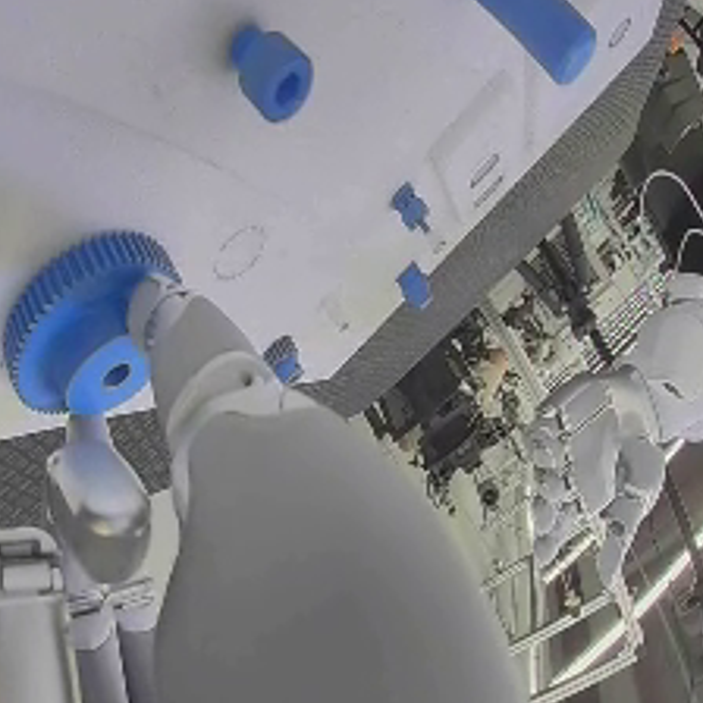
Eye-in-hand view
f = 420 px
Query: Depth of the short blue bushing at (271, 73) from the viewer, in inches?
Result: About 3.0 inches
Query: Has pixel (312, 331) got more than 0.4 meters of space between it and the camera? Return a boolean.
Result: False
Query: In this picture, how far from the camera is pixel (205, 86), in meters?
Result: About 0.097 meters
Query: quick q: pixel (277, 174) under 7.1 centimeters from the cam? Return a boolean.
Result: False
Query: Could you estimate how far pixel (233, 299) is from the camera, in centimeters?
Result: About 18.3 centimeters
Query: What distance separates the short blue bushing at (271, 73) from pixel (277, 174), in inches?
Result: About 2.6 inches
